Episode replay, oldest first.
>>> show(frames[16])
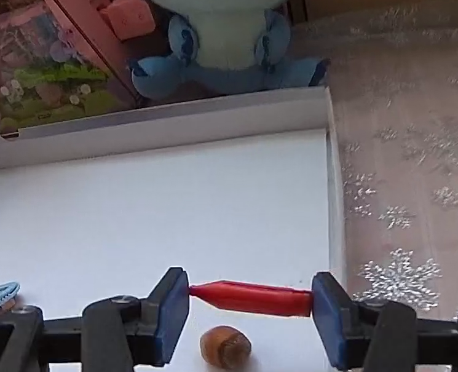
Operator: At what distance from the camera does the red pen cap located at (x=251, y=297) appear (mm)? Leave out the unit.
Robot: 135
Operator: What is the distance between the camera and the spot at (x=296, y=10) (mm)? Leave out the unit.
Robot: 412
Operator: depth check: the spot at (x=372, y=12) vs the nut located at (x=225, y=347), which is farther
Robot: spot at (x=372, y=12)
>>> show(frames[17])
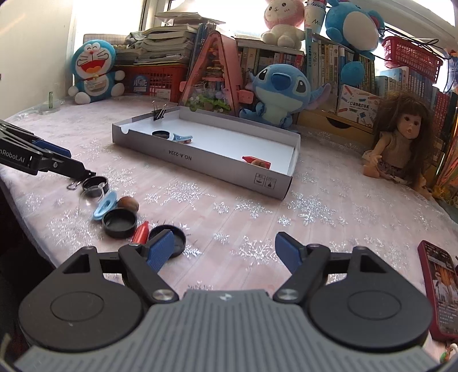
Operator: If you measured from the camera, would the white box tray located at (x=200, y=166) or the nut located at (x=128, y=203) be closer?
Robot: nut
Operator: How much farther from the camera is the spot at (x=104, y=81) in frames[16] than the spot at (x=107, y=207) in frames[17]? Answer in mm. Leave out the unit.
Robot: 201
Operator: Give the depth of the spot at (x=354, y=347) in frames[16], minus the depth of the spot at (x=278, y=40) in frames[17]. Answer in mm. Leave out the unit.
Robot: -454
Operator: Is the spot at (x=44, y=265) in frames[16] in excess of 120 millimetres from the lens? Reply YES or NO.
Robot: YES
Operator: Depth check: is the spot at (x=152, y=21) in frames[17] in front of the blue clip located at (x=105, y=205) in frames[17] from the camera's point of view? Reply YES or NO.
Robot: NO
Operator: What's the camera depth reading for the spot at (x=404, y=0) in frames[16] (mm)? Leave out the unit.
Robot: 379
